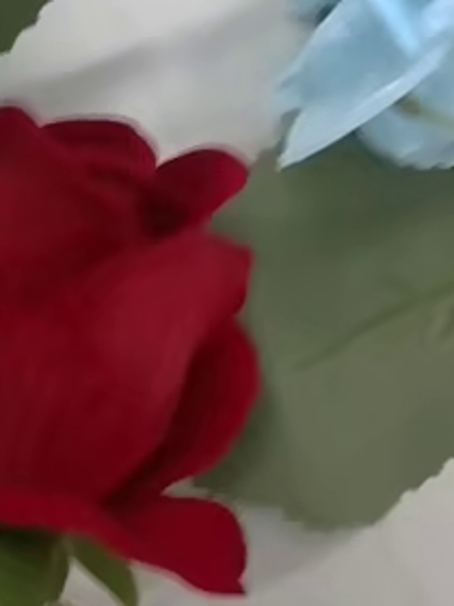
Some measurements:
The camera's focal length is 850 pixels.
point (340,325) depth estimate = 19 cm
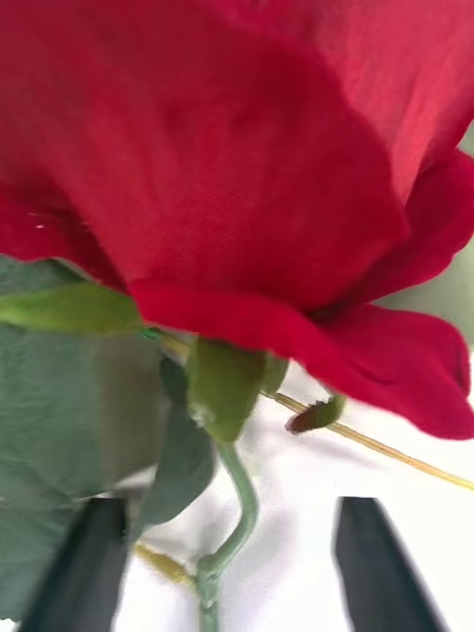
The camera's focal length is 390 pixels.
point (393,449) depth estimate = 13 cm
